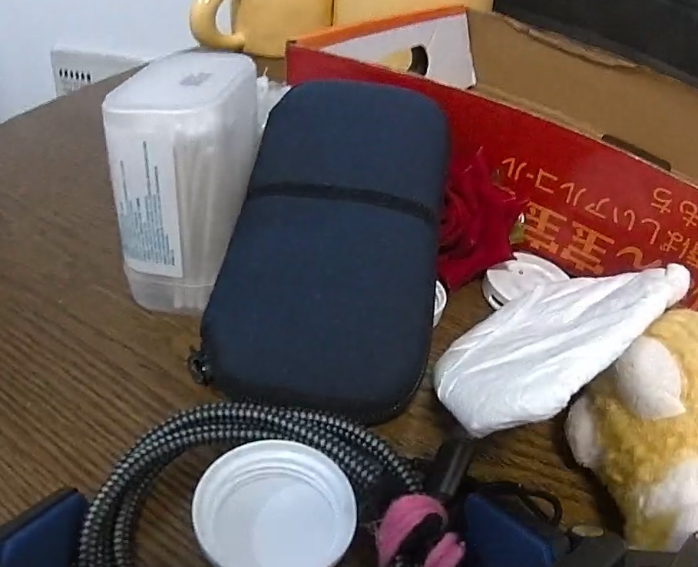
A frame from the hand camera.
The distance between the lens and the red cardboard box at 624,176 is 20.4 centimeters.
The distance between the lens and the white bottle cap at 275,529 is 12.9 centimeters.
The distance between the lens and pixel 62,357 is 18.6 centimeters.
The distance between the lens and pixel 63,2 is 101.5 centimeters.
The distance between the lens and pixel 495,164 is 23.6 centimeters.
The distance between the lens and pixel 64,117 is 36.6 centimeters.
